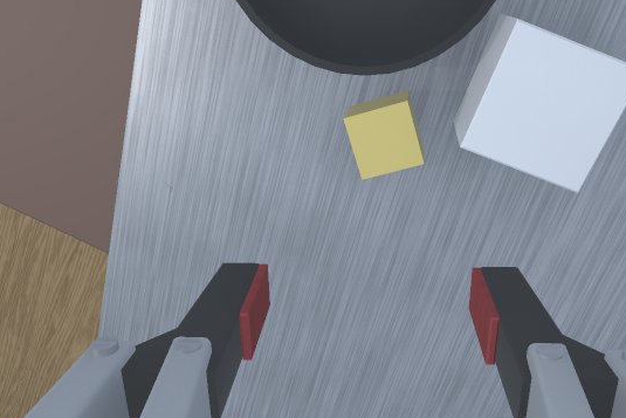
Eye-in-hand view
- Gripper needs to go left or right to reach the cube at 543,103? Reply in plain English.
- Confirmed: right.
- what move, relative to the hand itself, reaches the block at 384,135
Reply in plain English.
- You'd move 0.005 metres to the right, 0.019 metres up and 0.081 metres forward.
- 0.03 metres forward along the gripper axis — would that still leave it short of the cube at 543,103?
- Yes.
- how much to nudge the hand left or right for the point at 177,268
Reply in plain English.
- Should be 0.089 metres to the left.
- fingertips to the point at 177,268, forward component along the gripper's pointing direction only? Reply in plain English.
- Around 0.112 metres forward.
- Vertically, in the gripper's view, how far is the cube at 543,103 from the jaws' center line? Reply in plain English.
- Just 0.034 metres up.
